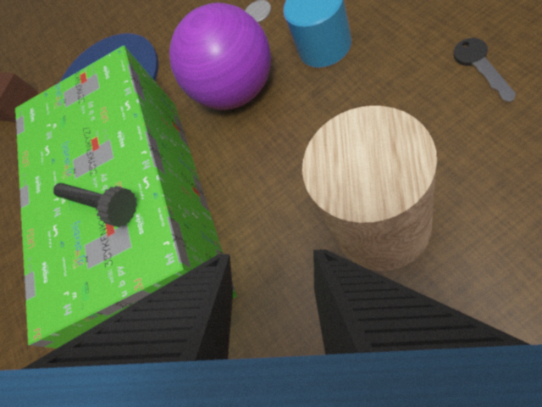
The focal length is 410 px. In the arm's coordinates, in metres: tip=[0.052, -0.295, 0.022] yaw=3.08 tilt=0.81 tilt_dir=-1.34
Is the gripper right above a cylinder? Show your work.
Cylinder: at (373, 184)
Going straight down, the gripper lands at: (329, 316)
Error right in the picture ≈ 0.036 m
Error up in the picture ≈ 0.036 m
Picture right, in the arm's axes = (cos(yaw), sin(yaw)) = (cos(3.08), sin(3.08)) = (-0.998, 0.062)
Picture up, in the arm's axes = (-sin(yaw), cos(yaw)) = (-0.062, -0.998)
Move = error right · picture right + error up · picture up = 0.036 · (-0.998, 0.062) + 0.036 · (-0.062, -0.998) = (-0.038, -0.034) m
New position = tip + move = (0.052, -0.295) + (-0.038, -0.034) = (0.014, -0.329) m
Length of the move = √((-0.038)² + (-0.034)²) = 0.051 m
Lined up (within 0.02 m)? 0.051 ≥ 0.02, so no
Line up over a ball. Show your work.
Ball: at (220, 56)
Going straight down, the gripper lands at: (329, 316)
Error right in the picture ≈ -0.039 m
Error up in the picture ≈ 0.146 m
Picture right, in the arm's axes = (cos(yaw), sin(yaw)) = (cos(3.08), sin(3.08)) = (-0.998, 0.062)
Picture up, in the arm's axes = (-sin(yaw), cos(yaw)) = (-0.062, -0.998)
Move = error right · picture right + error up · picture up = -0.039 · (-0.998, 0.062) + 0.146 · (-0.062, -0.998) = (0.030, -0.148) m
New position = tip + move = (0.052, -0.295) + (0.030, -0.148) = (0.082, -0.443) m
Length of the move = √(0.030² + (-0.148)²) = 0.151 m
Lined up to begin with (within 0.02 m)? 0.151 ≥ 0.02, so no
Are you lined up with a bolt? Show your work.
Bolt: at (108, 205)
Going straight down, the gripper lands at: (329, 316)
Error right in the picture ≈ -0.082 m
Error up in the picture ≈ 0.046 m
Picture right, in the arm's axes = (cos(yaw), sin(yaw)) = (cos(3.08), sin(3.08)) = (-0.998, 0.062)
Picture up, in the arm's axes = (-sin(yaw), cos(yaw)) = (-0.062, -0.998)
Move = error right · picture right + error up · picture up = -0.082 · (-0.998, 0.062) + 0.046 · (-0.062, -0.998) = (0.079, -0.051) m
New position = tip + move = (0.052, -0.295) + (0.079, -0.051) = (0.131, -0.346) m
Length of the move = √(0.079² + (-0.051)²) = 0.094 m
Lined up (within 0.02 m)? 0.094 ≥ 0.02, so no
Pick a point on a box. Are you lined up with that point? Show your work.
Box: at (97, 153)
Going straight down, the gripper lands at: (329, 316)
Error right in the picture ≈ -0.110 m
Error up in the picture ≈ 0.090 m
Picture right, in the arm's axes = (cos(yaw), sin(yaw)) = (cos(3.08), sin(3.08)) = (-0.998, 0.062)
Picture up, in the arm's axes = (-sin(yaw), cos(yaw)) = (-0.062, -0.998)
Move = error right · picture right + error up · picture up = -0.110 · (-0.998, 0.062) + 0.090 · (-0.062, -0.998) = (0.104, -0.097) m
New position = tip + move = (0.052, -0.295) + (0.104, -0.097) = (0.156, -0.392) m
Length of the move = √(0.104² + (-0.097)²) = 0.142 m
Lined up (within 0.02 m)? 0.142 ≥ 0.02, so no
